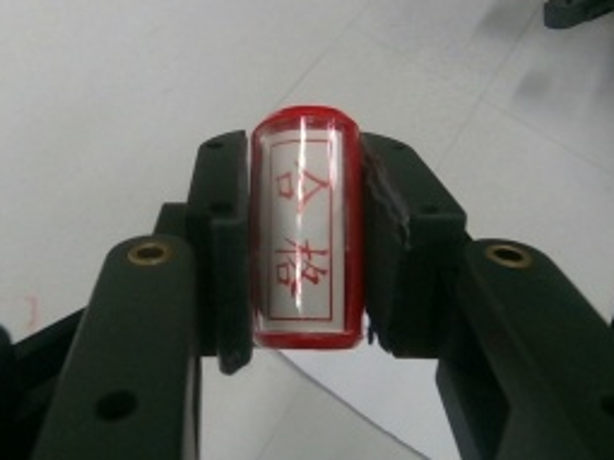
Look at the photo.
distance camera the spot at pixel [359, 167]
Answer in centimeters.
Around 10.6 centimetres.
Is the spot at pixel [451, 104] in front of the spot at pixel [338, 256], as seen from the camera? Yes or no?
No.
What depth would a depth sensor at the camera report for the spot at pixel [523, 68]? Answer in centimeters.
Around 33.9 centimetres.
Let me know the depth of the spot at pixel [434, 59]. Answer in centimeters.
Around 32.9 centimetres.
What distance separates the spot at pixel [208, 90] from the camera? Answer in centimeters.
Around 28.6 centimetres.
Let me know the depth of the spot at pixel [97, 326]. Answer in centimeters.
Around 6.3 centimetres.
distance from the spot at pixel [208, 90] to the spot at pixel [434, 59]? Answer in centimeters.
Around 14.3 centimetres.
